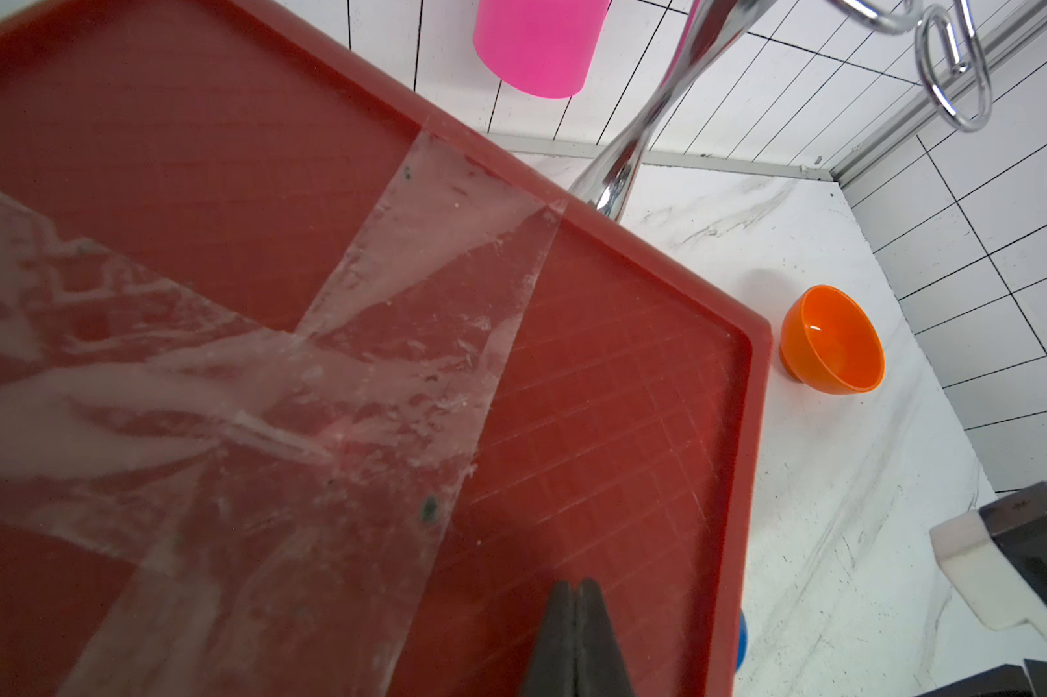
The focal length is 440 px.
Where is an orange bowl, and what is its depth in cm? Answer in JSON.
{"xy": [830, 342], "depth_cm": 47.2}
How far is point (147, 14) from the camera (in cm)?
12.2
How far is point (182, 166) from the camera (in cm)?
10.9
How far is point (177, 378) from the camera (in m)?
0.092
